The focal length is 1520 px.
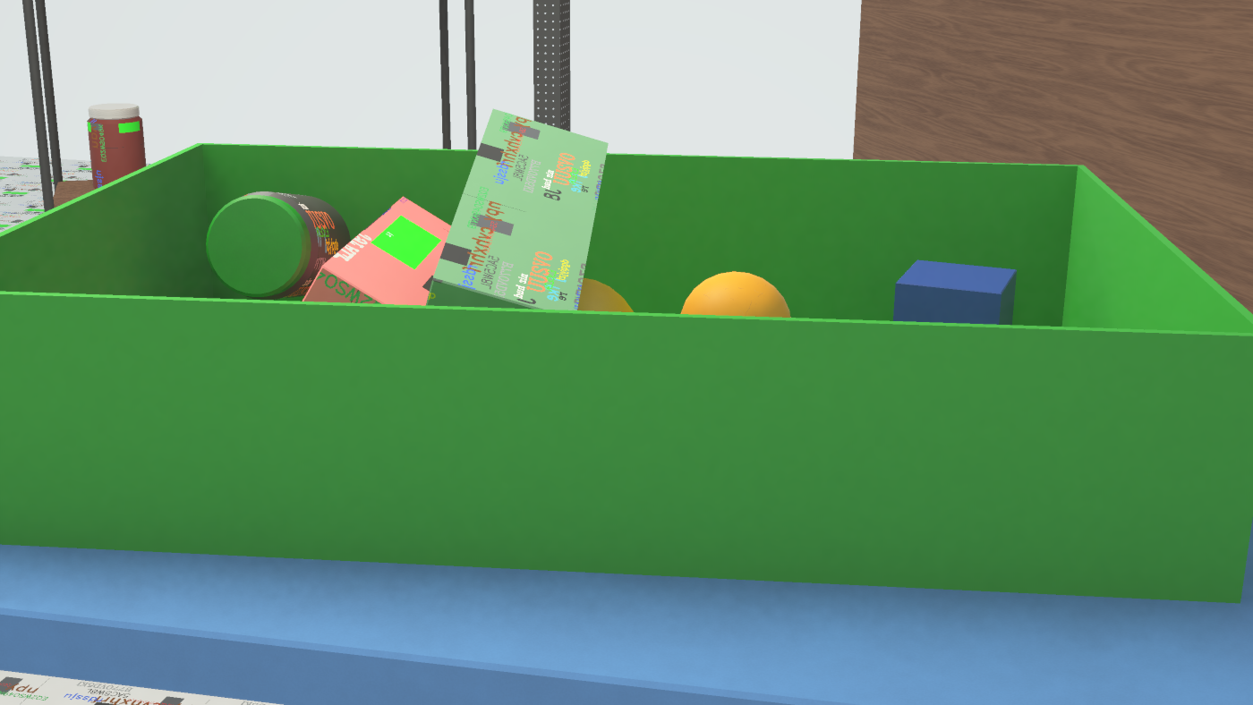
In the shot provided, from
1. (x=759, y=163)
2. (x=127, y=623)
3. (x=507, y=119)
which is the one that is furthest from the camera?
(x=759, y=163)

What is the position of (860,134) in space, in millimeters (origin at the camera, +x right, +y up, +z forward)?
(914, 851, 5921)

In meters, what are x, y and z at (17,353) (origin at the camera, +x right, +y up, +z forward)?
(-0.269, -0.001, 0.671)

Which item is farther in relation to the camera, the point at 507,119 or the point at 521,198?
the point at 507,119

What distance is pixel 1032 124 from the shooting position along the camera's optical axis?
15.527 ft

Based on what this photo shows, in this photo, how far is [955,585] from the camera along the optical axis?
664 mm

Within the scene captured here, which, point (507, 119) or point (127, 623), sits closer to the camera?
point (127, 623)

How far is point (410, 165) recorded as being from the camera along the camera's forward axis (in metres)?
1.035

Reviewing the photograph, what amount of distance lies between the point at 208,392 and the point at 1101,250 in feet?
1.774

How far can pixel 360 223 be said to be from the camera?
1050 millimetres

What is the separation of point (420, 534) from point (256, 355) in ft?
0.352

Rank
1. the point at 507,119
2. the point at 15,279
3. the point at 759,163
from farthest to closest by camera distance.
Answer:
the point at 759,163
the point at 507,119
the point at 15,279

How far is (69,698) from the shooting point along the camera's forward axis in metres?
2.065

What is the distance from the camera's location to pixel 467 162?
1031mm

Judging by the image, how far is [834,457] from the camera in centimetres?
65.1

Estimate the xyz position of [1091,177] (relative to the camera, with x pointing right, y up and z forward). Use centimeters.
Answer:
(29.3, 11.0, 95.7)

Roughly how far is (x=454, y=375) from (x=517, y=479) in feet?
0.179

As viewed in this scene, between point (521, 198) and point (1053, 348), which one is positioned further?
point (521, 198)

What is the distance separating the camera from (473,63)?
220.7 centimetres

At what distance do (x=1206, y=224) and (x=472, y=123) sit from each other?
2460 millimetres

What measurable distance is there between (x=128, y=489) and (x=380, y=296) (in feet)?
0.601

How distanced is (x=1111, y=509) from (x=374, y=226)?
46.1cm

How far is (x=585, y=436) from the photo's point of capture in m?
0.658
